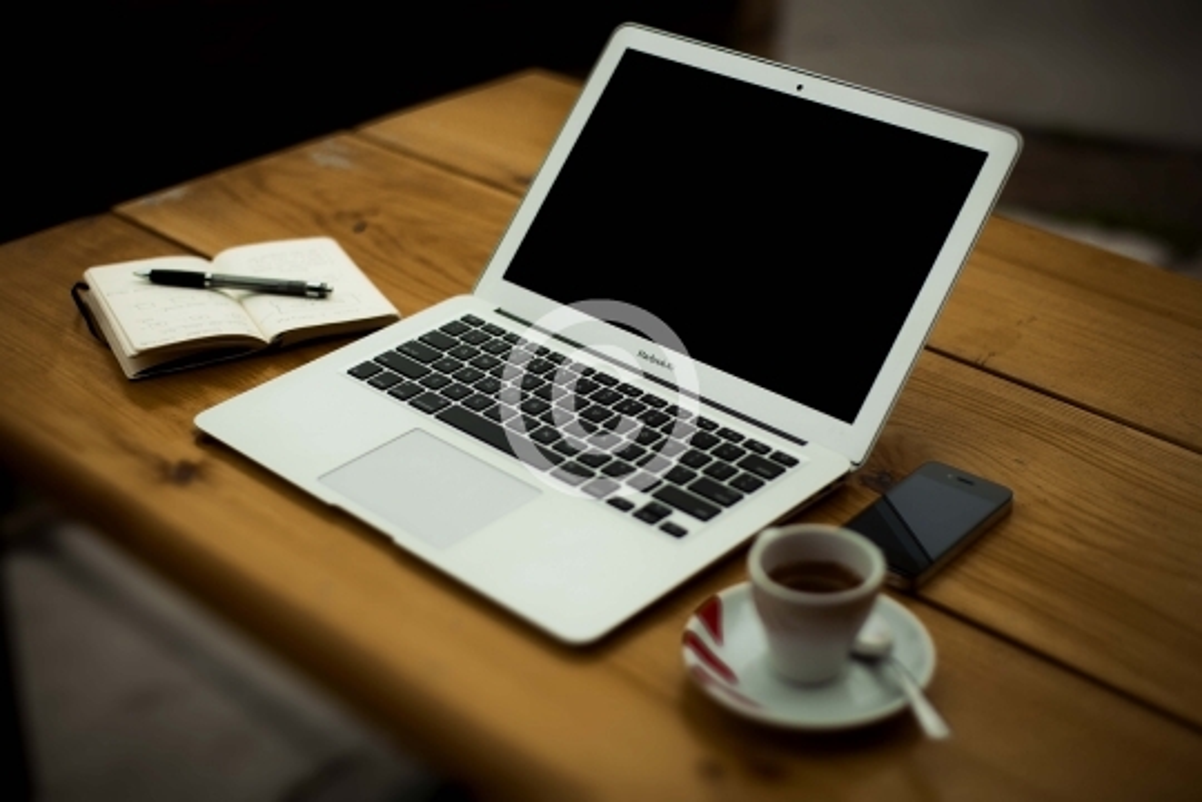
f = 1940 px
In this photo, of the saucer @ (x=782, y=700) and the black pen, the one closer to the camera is the saucer.
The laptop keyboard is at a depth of 115.3 cm.
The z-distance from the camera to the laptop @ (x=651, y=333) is 120.5 cm.
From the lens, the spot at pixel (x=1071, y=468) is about 117.0 cm away.
